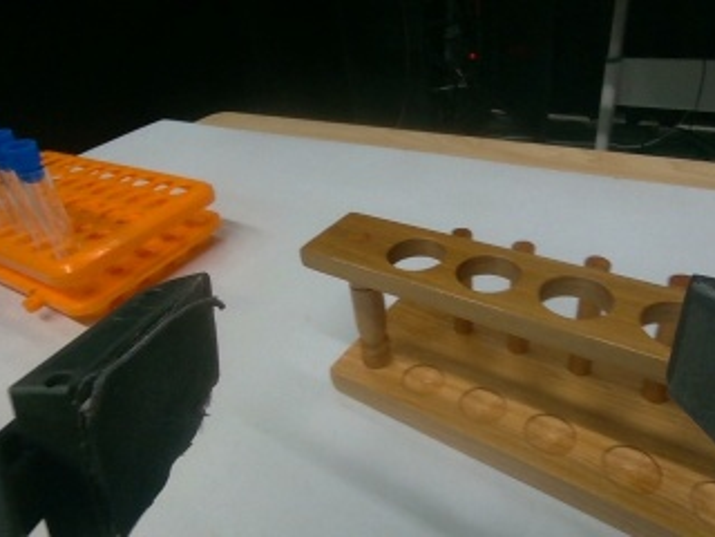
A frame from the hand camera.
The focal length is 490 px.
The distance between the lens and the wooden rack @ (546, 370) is 21.4 cm.
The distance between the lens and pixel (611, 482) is 17.0 cm.
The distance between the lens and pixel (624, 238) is 31.2 cm.
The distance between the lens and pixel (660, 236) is 30.7 cm.
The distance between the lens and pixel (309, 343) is 27.9 cm.
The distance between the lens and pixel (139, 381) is 6.8 cm.
